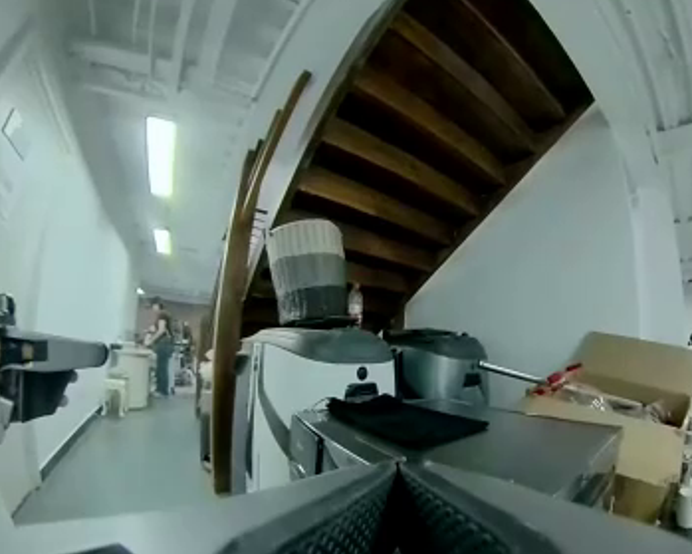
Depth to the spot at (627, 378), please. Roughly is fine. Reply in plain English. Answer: 95cm or so.
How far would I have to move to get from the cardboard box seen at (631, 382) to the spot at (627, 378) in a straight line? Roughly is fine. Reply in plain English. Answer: Close to 3cm.
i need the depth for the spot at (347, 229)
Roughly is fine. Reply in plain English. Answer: Its depth is about 187cm.
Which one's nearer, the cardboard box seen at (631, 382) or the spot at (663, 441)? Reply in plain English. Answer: The spot at (663, 441) is nearer the lens.
